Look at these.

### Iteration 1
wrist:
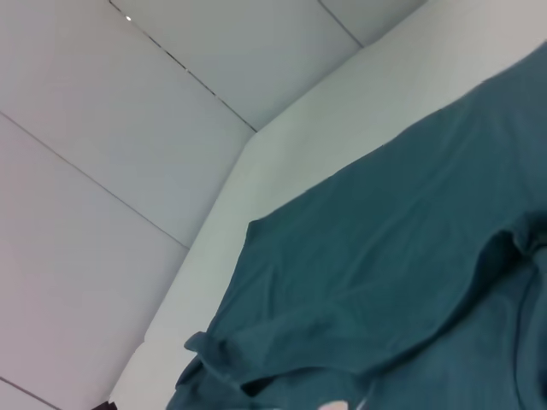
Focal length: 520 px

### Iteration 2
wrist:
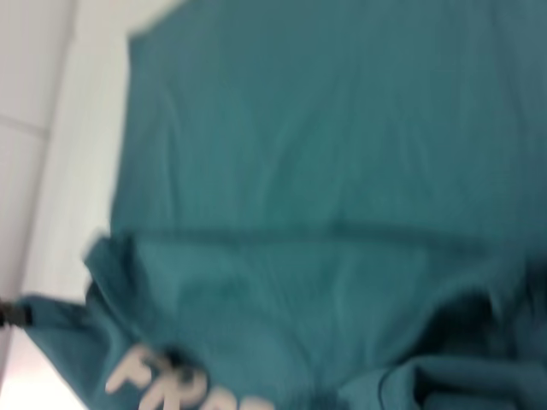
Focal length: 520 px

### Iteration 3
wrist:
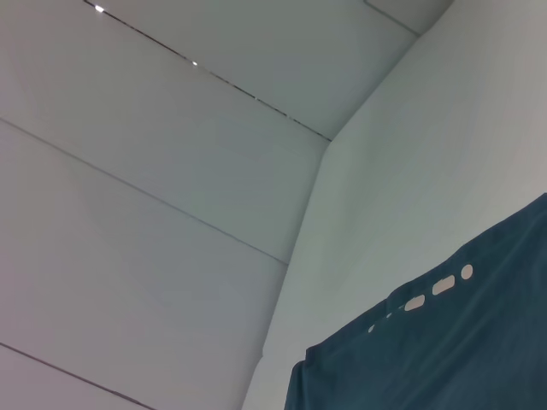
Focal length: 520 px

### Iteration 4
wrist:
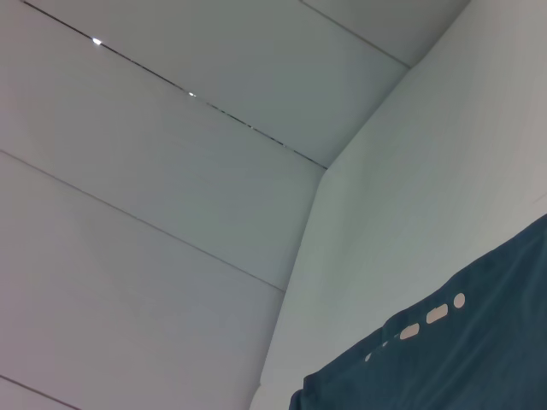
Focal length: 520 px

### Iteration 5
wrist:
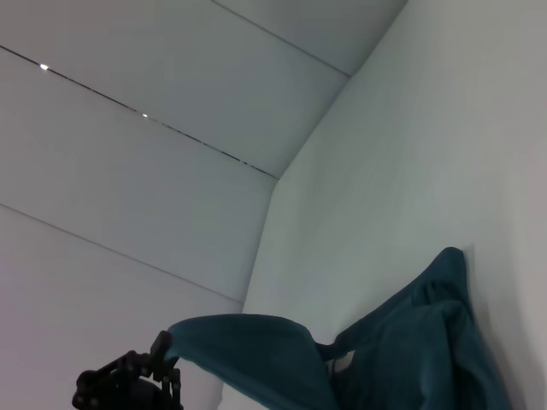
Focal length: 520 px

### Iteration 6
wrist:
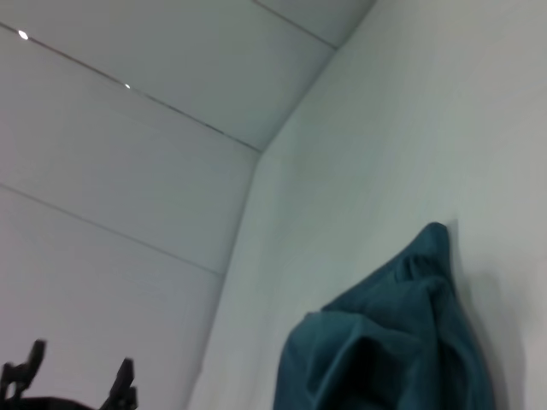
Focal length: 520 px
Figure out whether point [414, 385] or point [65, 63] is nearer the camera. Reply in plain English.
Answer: Between point [65, 63] and point [414, 385], the lens is nearest to point [414, 385].
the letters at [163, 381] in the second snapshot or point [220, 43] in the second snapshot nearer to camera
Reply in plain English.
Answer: Comparing how far the letters at [163, 381] in the second snapshot and point [220, 43] in the second snapshot are from the camera, the nearer is the letters at [163, 381] in the second snapshot.
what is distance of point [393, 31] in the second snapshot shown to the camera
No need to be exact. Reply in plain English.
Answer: The picture puts point [393, 31] in the second snapshot shown at a depth of 33 cm.
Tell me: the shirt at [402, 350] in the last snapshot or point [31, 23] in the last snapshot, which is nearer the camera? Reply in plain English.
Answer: Comparing the shirt at [402, 350] in the last snapshot with point [31, 23] in the last snapshot, the nearer to the camera is the shirt at [402, 350] in the last snapshot.
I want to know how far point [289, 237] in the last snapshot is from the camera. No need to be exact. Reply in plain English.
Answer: The camera sees point [289, 237] in the last snapshot at a depth of 85 cm.
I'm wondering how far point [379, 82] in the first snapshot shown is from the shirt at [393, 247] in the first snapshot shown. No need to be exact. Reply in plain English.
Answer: Point [379, 82] in the first snapshot shown lies at a distance from the shirt at [393, 247] in the first snapshot shown of about 42 cm.
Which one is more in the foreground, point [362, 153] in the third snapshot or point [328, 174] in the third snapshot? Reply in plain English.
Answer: Weighing point [362, 153] in the third snapshot against point [328, 174] in the third snapshot for camera distance, the nearer is point [362, 153] in the third snapshot.
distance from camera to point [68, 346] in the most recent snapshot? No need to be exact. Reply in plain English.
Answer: Looking through the camera, point [68, 346] in the most recent snapshot is about 95 cm away.
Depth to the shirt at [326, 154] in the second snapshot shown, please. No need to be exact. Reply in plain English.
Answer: Along the camera's viewing axis, the shirt at [326, 154] in the second snapshot shown is 36 cm out.
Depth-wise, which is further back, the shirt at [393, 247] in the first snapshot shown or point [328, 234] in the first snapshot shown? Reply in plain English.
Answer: Comparing the shirt at [393, 247] in the first snapshot shown with point [328, 234] in the first snapshot shown, the object at greater depth is point [328, 234] in the first snapshot shown.
